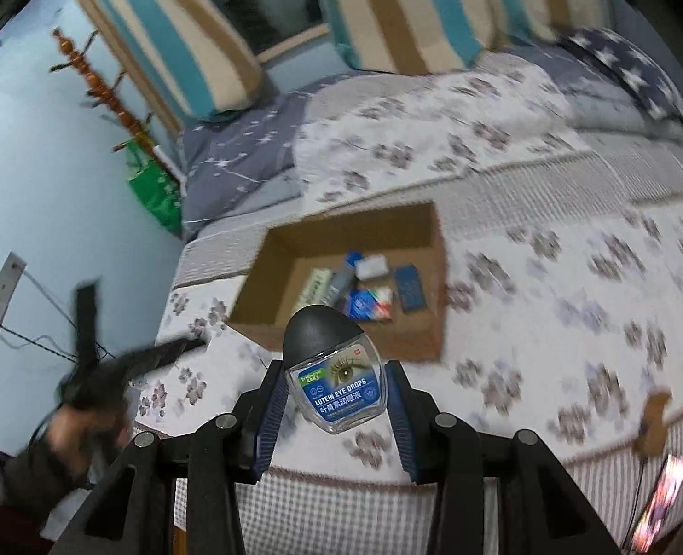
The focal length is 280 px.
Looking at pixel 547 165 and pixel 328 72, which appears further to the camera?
pixel 328 72

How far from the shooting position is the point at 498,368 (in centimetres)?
34.2

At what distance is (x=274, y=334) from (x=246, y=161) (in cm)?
67.1

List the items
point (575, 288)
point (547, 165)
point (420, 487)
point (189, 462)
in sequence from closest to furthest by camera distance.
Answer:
1. point (189, 462)
2. point (420, 487)
3. point (575, 288)
4. point (547, 165)

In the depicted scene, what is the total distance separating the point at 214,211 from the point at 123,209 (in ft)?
1.822

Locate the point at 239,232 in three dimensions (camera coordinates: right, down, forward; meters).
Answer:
(-0.308, -0.138, 0.809)

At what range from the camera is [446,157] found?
615 millimetres

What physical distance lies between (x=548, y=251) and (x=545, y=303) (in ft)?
0.351

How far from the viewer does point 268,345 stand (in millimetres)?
487

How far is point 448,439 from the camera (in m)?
0.066

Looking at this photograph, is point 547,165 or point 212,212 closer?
point 547,165

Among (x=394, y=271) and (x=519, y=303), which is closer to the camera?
(x=519, y=303)

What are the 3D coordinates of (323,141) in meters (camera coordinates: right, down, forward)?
(-0.048, -0.376, 0.718)

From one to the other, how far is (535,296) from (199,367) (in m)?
0.687

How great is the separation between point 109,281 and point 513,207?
1369mm

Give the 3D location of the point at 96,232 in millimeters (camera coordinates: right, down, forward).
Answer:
(-1008, -206, 830)

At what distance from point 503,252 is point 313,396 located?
1.502 ft

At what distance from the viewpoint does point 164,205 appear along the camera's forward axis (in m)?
1.084

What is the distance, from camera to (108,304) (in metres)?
0.864

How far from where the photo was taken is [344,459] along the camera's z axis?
35.3 cm

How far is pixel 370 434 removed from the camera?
36.4cm

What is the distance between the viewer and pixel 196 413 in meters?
0.494

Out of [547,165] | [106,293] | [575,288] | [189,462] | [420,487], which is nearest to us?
[189,462]
